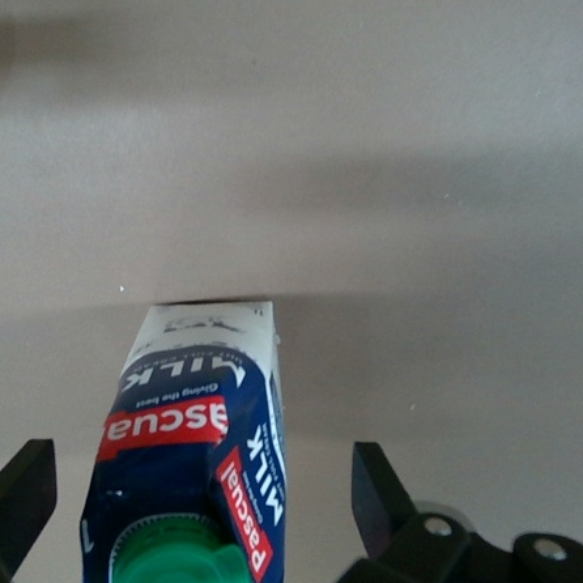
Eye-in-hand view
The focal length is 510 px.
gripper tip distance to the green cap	4 cm
